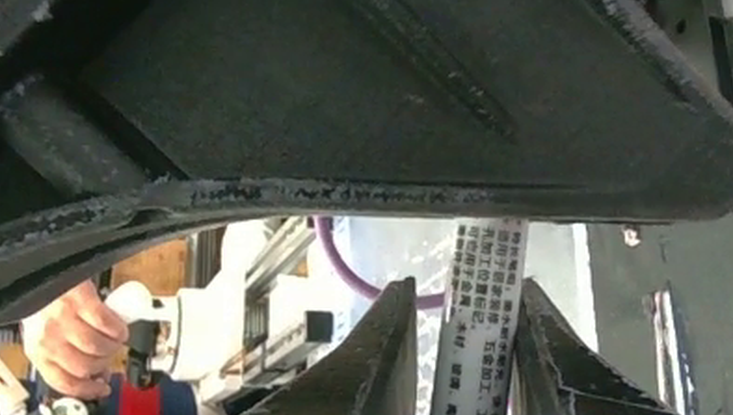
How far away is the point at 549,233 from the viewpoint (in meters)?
0.421

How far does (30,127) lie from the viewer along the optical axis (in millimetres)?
96

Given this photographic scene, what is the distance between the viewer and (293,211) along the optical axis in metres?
0.101

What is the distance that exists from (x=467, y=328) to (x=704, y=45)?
25.2 centimetres

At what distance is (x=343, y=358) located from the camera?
0.343ft

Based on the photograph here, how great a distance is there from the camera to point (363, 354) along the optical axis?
106 millimetres

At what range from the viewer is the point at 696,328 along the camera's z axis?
0.315 m

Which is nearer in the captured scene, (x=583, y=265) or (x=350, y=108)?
(x=350, y=108)

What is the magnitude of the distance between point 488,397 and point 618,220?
3.1 centimetres

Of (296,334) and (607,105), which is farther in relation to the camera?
(296,334)

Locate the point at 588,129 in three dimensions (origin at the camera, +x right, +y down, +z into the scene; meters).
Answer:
(0.030, -0.010, 0.103)

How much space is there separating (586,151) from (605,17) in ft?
0.059

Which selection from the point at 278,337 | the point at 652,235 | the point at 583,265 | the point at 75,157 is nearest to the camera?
the point at 75,157

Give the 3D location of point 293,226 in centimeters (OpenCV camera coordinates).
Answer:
(-6.9, 1.8, 81.2)

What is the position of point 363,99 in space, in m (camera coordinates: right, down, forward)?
(0.000, -0.014, 0.104)

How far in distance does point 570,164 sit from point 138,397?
978 millimetres

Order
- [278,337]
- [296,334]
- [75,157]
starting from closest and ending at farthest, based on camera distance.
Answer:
[75,157] < [296,334] < [278,337]

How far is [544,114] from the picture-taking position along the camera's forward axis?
0.339 ft

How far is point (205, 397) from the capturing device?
1.011m

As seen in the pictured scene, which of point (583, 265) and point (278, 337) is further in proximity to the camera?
point (278, 337)

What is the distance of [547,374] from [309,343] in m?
0.651

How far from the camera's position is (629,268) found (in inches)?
13.94

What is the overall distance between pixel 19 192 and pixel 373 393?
5.0 centimetres
